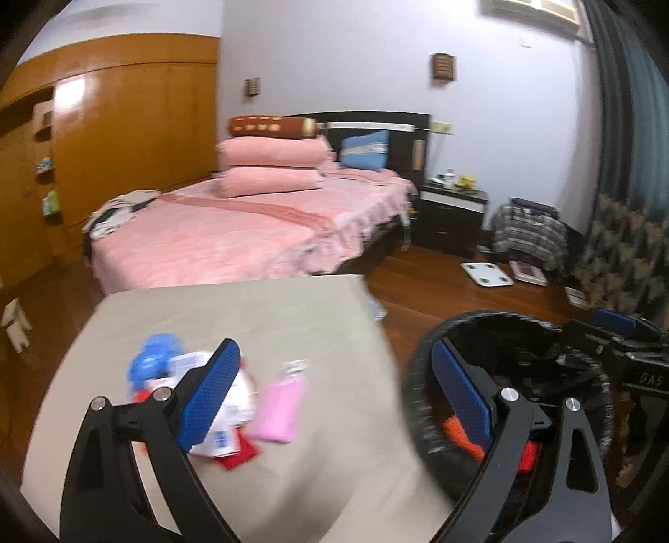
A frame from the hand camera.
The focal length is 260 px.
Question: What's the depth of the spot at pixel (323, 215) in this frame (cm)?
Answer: 105.8 centimeters

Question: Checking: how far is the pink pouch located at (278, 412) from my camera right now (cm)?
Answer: 23.9 centimeters

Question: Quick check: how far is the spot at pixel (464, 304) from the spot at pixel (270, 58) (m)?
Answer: 3.129 meters

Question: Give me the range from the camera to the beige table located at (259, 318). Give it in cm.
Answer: 40.3 centimeters

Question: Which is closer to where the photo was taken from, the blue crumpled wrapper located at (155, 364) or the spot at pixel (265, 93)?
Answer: the blue crumpled wrapper located at (155, 364)

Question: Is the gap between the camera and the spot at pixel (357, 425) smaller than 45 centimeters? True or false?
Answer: true

